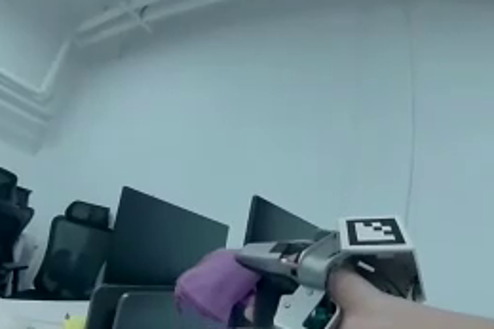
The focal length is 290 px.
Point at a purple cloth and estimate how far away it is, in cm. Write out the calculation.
Location: (217, 282)
Opposite edges: (195, 312), (235, 260)
Apparent span = √((235 - 195)² + (312 - 260)²) = 66 px
Real span ≈ 7.6 cm
Depth = focal length × real span / apparent span = 290 × 7.6 / 66 = 33.4 cm
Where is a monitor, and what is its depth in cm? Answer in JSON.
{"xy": [158, 238], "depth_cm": 75.7}
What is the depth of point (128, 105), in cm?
251.0
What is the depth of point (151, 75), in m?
2.494
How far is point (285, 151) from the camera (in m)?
1.653
